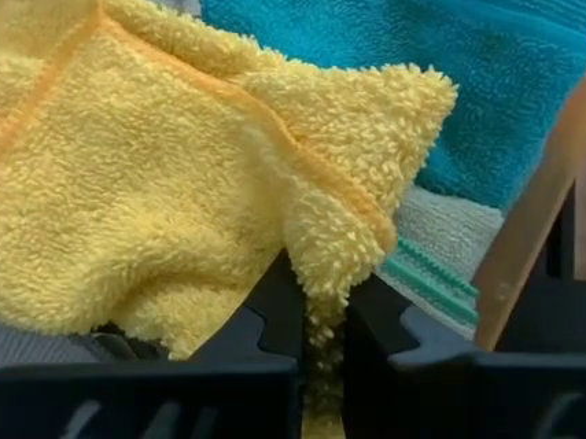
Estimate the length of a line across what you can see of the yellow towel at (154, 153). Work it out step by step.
Actual span ~ 7.9 cm
Edge pixels: (100, 323), (197, 21)
Apparent span = sqrt((197 - 100)**2 + (323 - 21)**2) = 317 px
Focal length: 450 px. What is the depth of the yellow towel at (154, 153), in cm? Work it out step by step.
Distance from the camera = focal length * actual span / apparent span = 450 * 7.9 / 317 = 11.2 cm
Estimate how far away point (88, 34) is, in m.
0.113
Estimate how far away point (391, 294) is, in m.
0.079
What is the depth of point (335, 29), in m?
0.142
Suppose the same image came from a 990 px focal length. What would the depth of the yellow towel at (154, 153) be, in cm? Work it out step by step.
Distance from the camera = focal length * actual span / apparent span = 990 * 7.9 / 317 = 24.7 cm
